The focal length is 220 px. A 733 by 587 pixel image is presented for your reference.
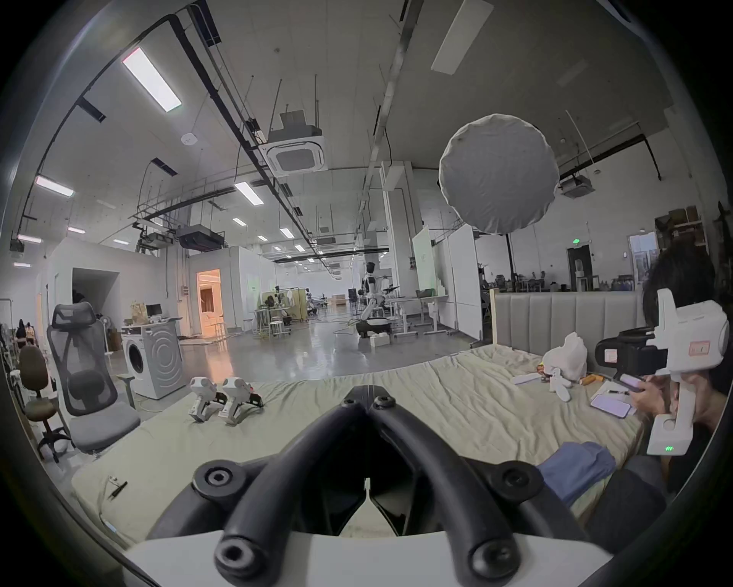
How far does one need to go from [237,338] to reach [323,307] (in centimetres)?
306.8

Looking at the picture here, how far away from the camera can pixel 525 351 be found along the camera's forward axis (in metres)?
1.024

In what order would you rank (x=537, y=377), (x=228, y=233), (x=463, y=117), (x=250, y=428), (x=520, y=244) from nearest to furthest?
(x=250, y=428) < (x=537, y=377) < (x=463, y=117) < (x=228, y=233) < (x=520, y=244)

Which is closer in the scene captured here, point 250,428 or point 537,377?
point 250,428

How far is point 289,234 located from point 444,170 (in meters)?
7.727

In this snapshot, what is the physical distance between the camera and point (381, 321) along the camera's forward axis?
437.1 cm

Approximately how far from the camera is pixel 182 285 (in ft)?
18.941

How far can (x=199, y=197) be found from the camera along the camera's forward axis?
4045 millimetres

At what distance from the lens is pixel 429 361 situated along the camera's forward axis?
125.1 cm

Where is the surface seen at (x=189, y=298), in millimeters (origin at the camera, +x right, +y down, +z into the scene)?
(-6326, 157, 6018)

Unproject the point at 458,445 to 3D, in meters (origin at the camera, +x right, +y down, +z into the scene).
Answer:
(0.265, 0.438, 0.488)

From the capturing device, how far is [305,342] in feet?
15.469

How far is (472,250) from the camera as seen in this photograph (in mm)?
2837

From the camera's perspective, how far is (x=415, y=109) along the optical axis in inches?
150.76

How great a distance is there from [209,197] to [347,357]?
5.030 meters

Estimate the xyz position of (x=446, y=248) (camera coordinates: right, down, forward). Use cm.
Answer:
(150.3, -86.3, 386.1)

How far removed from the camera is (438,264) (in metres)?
4.419

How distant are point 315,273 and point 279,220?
2.404 metres

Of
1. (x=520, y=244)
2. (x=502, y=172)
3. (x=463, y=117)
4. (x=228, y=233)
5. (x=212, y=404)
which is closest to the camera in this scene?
(x=212, y=404)

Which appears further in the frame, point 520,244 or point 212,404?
point 520,244

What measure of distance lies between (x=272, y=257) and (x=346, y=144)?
196.72 inches

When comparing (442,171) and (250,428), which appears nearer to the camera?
(250,428)

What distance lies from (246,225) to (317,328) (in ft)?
16.809
